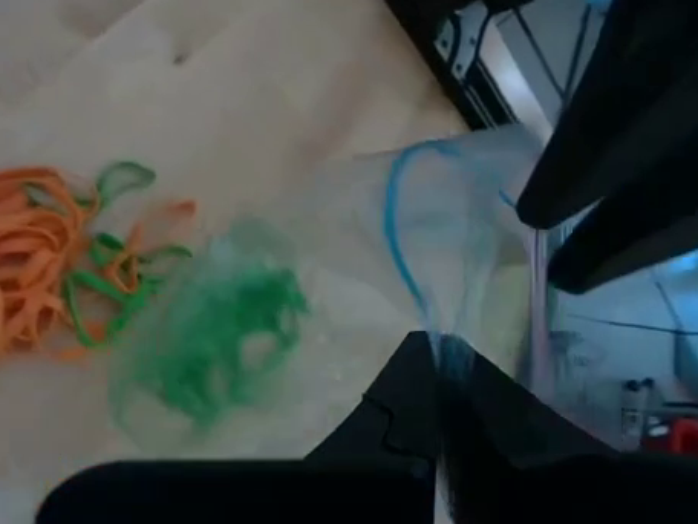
**Question:** Which one is closer to the lens, the spot at 496,83 or the spot at 550,210, in this image?
**Answer:** Looks like the spot at 550,210.

**Question:** quick check: the spot at 358,55 or the spot at 639,259 closer to cam?
**Answer:** The spot at 639,259, by the look of it.

**Question:** Based on this photo, what's the distance between the spot at 550,210 and the spot at 365,146?
**Answer:** Best guess: 14.5 inches.

**Question:** How far into the scene is the spot at 264,210, counting from the camera?
**Answer:** 14.7 inches from the camera.

**Question:** The spot at 365,146 — depth?
**Answer:** About 18.1 inches from the camera.

